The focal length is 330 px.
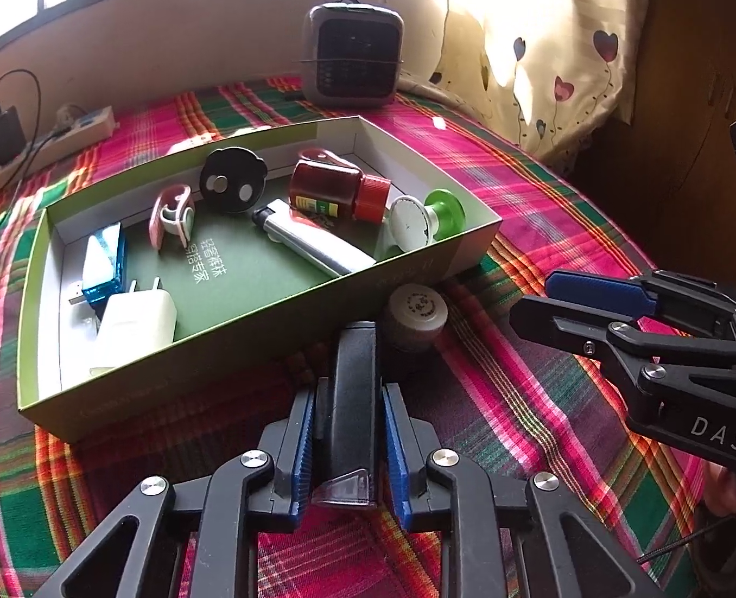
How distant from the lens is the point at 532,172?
0.317 metres

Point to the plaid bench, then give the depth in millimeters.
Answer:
(536, 243), 224 millimeters

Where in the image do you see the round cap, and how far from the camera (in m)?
(415, 314), 0.140 m

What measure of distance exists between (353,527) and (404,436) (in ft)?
0.151

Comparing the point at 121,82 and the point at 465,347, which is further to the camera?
the point at 121,82

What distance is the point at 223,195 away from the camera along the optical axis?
0.184 meters

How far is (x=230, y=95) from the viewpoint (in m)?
0.364

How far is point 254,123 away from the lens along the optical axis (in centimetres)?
29.6

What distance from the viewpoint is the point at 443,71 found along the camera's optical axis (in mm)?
502

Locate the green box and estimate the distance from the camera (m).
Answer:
(216, 368), 0.114 m

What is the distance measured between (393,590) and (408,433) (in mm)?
63

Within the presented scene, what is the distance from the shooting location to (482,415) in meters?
0.134

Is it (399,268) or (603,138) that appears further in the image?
(603,138)

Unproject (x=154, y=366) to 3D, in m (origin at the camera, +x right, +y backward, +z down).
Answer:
(-0.070, -0.093, 0.022)

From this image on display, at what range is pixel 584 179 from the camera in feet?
2.464

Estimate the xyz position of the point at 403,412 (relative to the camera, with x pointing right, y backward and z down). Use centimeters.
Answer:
(1.1, -9.8, 3.5)

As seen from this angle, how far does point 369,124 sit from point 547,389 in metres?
0.213

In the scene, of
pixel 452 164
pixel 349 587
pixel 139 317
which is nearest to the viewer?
pixel 349 587

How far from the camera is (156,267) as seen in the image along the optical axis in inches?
6.08

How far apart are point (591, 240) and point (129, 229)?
1.188ft
